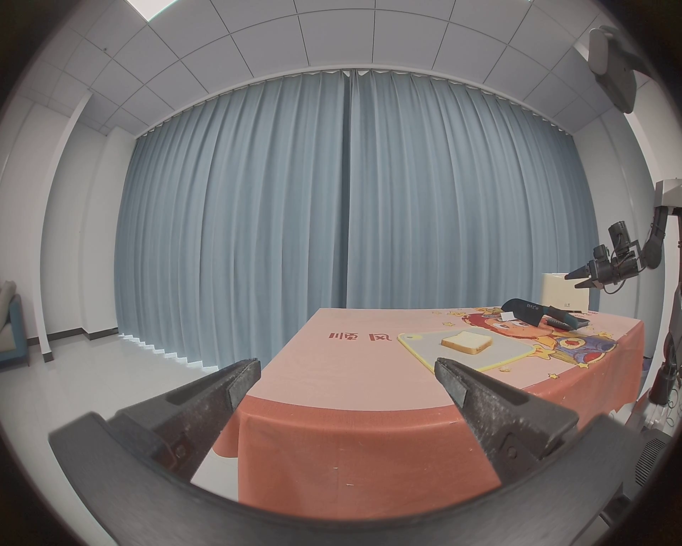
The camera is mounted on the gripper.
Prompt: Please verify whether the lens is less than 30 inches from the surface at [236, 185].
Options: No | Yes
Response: No

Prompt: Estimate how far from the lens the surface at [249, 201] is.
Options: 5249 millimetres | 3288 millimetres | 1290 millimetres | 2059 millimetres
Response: 1290 millimetres

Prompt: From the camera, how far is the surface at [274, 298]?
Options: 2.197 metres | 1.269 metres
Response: 1.269 metres

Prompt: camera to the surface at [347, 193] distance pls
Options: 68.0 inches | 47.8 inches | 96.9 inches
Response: 47.8 inches

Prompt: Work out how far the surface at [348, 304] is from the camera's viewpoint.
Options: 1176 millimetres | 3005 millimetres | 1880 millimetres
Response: 1176 millimetres

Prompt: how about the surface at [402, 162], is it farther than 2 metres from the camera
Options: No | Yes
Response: No

